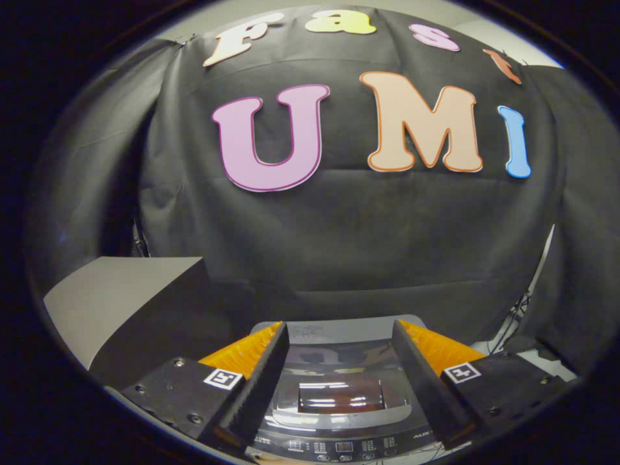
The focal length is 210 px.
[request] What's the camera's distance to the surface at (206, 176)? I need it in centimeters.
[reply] 53.8 centimeters
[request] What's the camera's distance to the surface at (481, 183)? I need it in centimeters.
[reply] 43.6 centimeters
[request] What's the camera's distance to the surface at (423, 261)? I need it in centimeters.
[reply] 53.2 centimeters
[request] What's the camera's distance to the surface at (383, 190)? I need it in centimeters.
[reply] 48.3 centimeters
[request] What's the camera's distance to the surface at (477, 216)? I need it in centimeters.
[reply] 46.8 centimeters
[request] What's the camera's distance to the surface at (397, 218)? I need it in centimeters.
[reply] 50.2 centimeters
